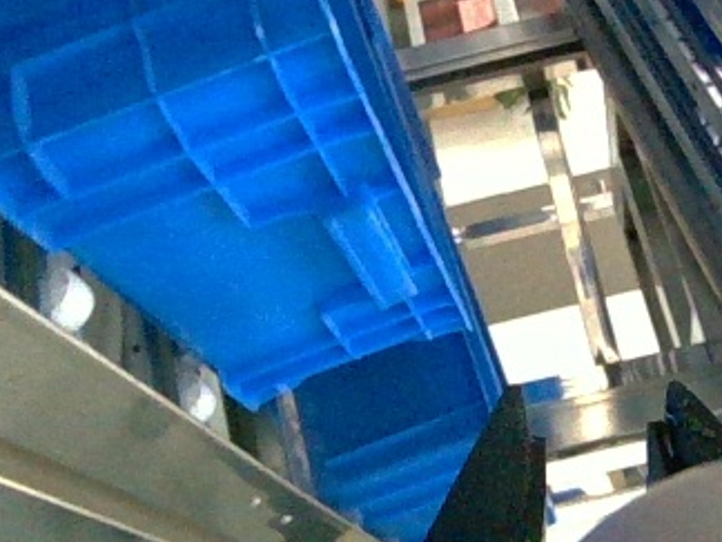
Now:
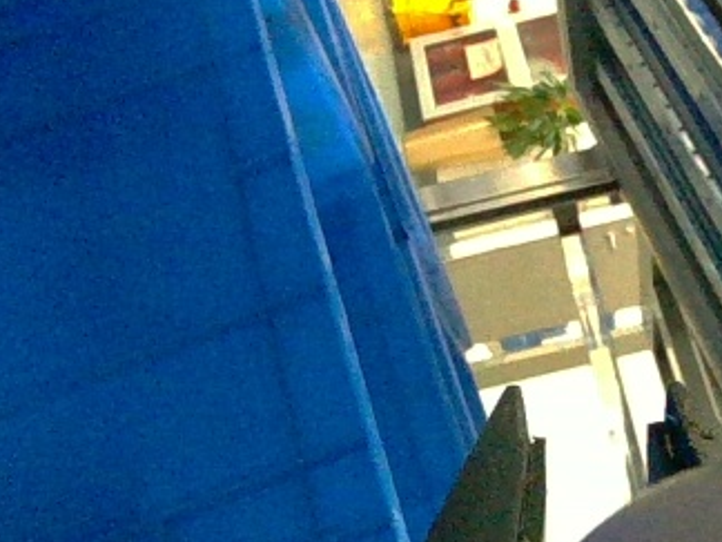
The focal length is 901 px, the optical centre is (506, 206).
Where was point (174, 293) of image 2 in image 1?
out of view
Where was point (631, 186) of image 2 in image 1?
[594, 42]
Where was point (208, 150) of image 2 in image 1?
out of view
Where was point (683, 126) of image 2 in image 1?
out of view
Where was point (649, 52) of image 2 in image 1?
out of view
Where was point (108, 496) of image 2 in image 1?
out of view
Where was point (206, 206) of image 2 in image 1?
out of view
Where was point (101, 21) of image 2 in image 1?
out of view
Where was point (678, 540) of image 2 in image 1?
on the gripper
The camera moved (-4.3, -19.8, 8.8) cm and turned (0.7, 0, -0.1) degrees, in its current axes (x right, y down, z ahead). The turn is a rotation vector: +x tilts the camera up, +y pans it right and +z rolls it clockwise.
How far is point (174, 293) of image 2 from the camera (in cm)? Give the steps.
Same point in image 1: out of view, so can't triangulate
Depth by eye: about 36.9 cm
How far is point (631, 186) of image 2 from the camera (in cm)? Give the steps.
Same point in image 1: (594, 42)
Lens distortion: small
Without the rotation = (594, 42) rotated by (-0.7, 0, 0.1) degrees = (594, 54)
Parallax in y = 54 - 186 = -132 px
Pixels from centre = 54 - 206 = -152 px
Depth = (focal length * move down - pixels from centre * move ahead) / parallax = (901 * (-19.8) - (-152) * 8.8) / (-132) = (-17839.8 - (-1337.6)) / (-132) = -16502.2 / (-132) = 125.0 cm
